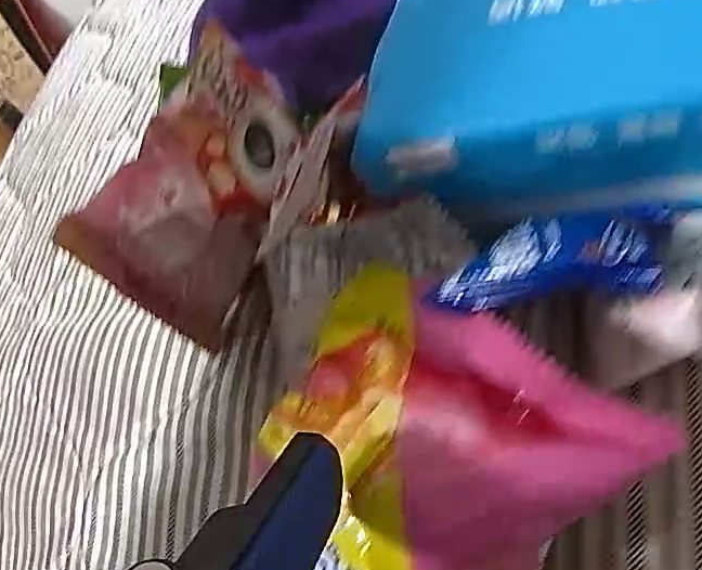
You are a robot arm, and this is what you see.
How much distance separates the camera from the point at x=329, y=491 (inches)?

4.4

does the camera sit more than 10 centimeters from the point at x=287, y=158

yes

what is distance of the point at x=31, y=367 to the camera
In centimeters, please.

31.4

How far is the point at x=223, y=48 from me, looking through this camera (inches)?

8.1

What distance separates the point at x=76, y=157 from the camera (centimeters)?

39.9

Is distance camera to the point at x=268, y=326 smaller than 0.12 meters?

no

